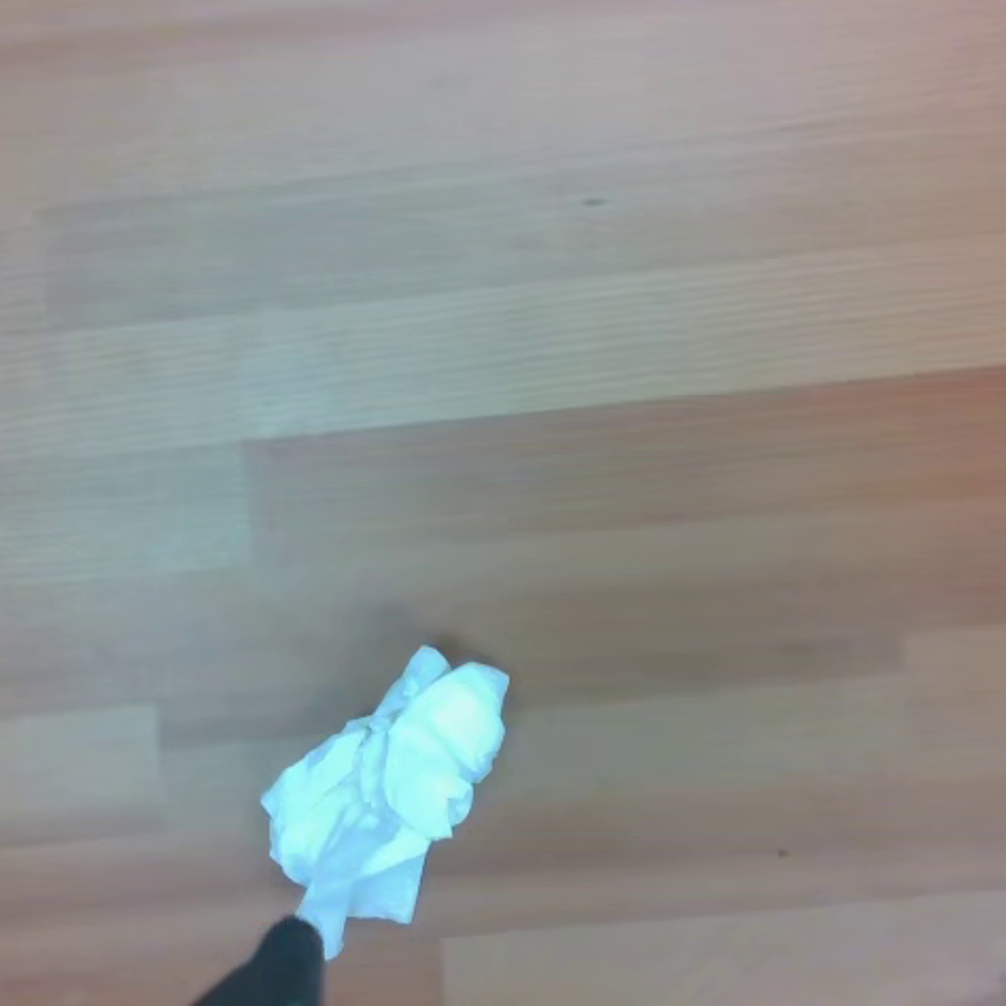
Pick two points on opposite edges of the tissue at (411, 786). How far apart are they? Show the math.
Physical size ≈ 8.1 cm
Edge pixels: (301, 886), (504, 703)
Size in the image = sqrt((504 - 301)^2 + (886 - 703)^2) = 273 px
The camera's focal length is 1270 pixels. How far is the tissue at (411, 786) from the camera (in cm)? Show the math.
Distance = focal length * physical size / size in the image = 1270 * 8.1 / 273 = 37.7 cm
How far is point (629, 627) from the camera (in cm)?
39.3
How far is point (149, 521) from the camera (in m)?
0.393
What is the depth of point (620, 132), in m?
0.390
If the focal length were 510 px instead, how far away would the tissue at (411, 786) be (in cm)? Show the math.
Distance = focal length * physical size / size in the image = 510 * 8.1 / 273 = 15.1 cm
